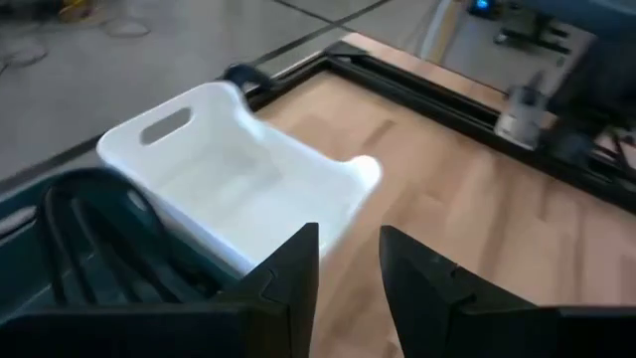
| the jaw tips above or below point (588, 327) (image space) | above |
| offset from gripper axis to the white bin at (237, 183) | left by 9.8 cm and down by 6.0 cm |
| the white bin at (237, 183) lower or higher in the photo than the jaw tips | higher |
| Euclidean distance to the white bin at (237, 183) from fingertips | 24.5 cm |
